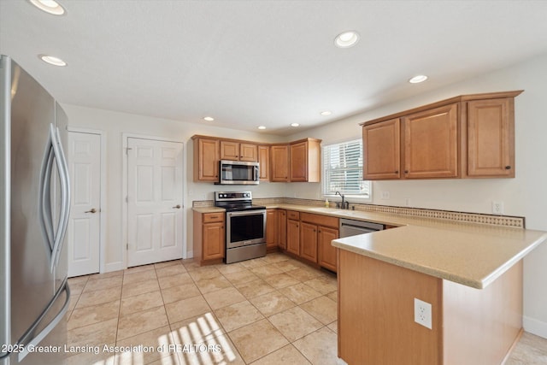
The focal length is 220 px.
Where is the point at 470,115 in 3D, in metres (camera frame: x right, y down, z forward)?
(1.85, -0.63, 2.09)

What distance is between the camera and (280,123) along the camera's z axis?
4234mm

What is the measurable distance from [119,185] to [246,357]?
10.5ft

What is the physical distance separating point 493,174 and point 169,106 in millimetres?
3922

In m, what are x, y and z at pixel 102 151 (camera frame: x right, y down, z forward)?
(-2.63, -0.47, 3.44)

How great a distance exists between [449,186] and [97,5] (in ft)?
11.6

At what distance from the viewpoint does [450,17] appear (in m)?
1.51

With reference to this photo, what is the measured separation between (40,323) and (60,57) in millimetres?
2220

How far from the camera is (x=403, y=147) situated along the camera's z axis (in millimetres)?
2590

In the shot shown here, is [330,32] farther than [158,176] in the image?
No

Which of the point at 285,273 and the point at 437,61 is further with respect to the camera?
the point at 285,273

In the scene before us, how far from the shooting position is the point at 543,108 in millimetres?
1973

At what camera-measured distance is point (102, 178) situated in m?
3.44

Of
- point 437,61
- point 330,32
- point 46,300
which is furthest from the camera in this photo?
point 437,61

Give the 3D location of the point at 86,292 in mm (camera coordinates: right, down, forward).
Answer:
(-2337, 1380, 2791)

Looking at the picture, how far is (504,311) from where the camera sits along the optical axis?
5.66 ft

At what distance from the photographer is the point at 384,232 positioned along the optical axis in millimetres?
1916

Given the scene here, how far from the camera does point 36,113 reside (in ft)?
3.49

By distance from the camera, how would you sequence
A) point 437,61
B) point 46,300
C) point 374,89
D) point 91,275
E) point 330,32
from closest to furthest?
point 46,300, point 330,32, point 437,61, point 374,89, point 91,275

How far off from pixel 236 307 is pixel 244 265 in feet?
4.18

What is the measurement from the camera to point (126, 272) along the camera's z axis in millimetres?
3465

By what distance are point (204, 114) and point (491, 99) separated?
3560 mm

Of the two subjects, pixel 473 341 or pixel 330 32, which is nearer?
pixel 473 341
